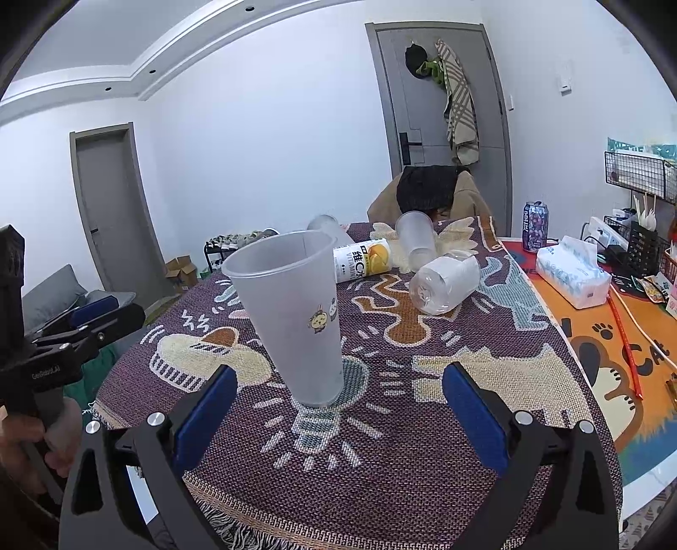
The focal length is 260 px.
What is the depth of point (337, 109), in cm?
154.2
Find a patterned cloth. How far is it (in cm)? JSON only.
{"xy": [381, 444], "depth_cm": 18.7}
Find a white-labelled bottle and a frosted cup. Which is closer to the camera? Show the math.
White-labelled bottle: at (447, 285), depth ≈ 30.4 cm
Frosted cup: at (292, 312), depth ≈ 17.2 cm
Comparison: 17.2 < 30.4
Closer to the camera: frosted cup
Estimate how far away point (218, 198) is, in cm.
207.3
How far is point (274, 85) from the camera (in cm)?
151.0
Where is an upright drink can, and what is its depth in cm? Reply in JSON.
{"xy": [535, 226], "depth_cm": 44.1}
